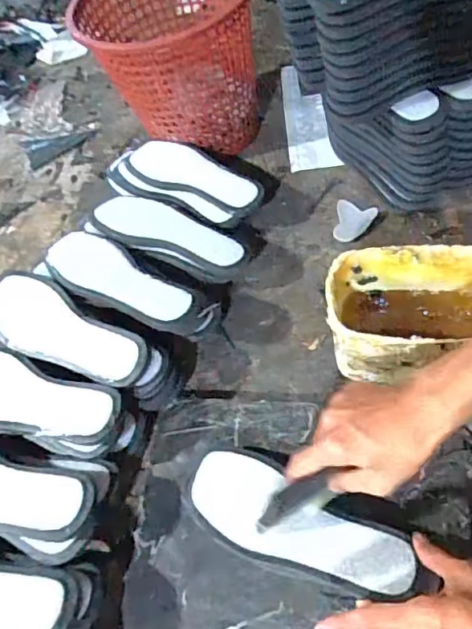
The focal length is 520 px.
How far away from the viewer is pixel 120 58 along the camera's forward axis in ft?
2.20

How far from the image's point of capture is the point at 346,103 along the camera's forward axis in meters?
0.60

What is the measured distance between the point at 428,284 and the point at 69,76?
35.95 inches

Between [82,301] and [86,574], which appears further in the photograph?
[82,301]

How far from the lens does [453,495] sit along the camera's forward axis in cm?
51.0

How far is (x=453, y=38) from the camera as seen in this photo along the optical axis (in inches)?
21.77

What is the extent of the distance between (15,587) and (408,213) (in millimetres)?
601

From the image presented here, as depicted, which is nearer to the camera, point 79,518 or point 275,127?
point 79,518

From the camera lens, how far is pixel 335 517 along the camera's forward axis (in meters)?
0.49

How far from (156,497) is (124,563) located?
6.5 cm

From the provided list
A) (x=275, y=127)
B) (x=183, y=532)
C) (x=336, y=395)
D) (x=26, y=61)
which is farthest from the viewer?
(x=26, y=61)

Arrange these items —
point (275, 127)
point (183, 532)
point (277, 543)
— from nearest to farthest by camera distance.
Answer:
1. point (277, 543)
2. point (183, 532)
3. point (275, 127)

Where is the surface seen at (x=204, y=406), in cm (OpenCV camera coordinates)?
(-3.3, 10.2, 60.6)

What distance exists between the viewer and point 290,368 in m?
0.62

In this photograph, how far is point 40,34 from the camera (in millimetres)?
1215

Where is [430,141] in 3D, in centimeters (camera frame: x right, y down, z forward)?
(24.2, -21.5, 60.9)

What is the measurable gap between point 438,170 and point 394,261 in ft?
0.64

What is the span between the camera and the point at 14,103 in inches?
42.58

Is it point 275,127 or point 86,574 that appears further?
point 275,127

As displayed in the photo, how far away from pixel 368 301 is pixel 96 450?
338mm

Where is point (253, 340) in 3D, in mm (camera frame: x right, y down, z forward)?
(24, 31, 648)

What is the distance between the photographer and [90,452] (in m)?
0.56

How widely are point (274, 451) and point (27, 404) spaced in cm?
26.4
